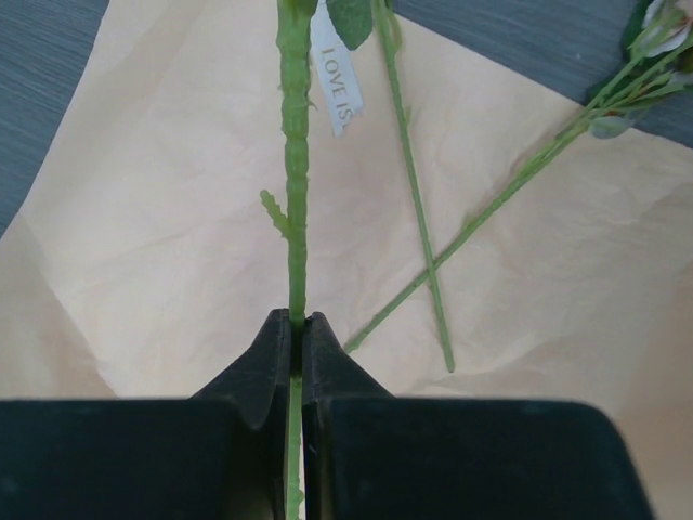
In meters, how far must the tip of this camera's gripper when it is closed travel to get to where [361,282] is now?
0.20

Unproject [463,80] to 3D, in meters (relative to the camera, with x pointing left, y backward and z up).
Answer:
(-0.082, -0.339, 0.126)

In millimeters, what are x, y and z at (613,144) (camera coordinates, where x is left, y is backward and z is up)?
(-184, -341, 80)

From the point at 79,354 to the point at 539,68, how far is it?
40.2cm

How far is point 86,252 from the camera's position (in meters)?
0.34

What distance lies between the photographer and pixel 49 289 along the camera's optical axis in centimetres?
34.1

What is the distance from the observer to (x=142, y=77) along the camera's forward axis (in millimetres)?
334

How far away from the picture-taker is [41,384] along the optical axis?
34.8 centimetres

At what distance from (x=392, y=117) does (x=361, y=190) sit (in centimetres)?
5.6

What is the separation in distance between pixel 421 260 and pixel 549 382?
0.12 metres

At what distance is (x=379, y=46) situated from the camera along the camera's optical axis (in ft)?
1.10

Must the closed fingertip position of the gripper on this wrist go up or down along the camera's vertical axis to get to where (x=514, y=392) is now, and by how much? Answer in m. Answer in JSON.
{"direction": "down", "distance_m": 0.070}

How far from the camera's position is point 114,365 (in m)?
0.35

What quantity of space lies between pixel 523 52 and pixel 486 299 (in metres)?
0.18

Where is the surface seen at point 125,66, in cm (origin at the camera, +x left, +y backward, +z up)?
(16.4, -33.4, 14.3)

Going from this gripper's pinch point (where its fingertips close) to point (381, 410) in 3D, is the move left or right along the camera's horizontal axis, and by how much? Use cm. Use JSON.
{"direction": "right", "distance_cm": 1.9}

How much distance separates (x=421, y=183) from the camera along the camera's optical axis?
34.2cm

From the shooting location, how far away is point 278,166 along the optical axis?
339 millimetres

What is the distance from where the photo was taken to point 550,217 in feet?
1.12

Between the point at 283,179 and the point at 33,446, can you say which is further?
the point at 283,179

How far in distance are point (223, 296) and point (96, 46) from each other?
8.25 inches

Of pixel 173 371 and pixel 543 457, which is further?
pixel 173 371

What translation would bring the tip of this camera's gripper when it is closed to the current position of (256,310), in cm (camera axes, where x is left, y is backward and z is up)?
(5.2, -20.0, -1.8)

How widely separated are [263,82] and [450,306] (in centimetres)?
20.9
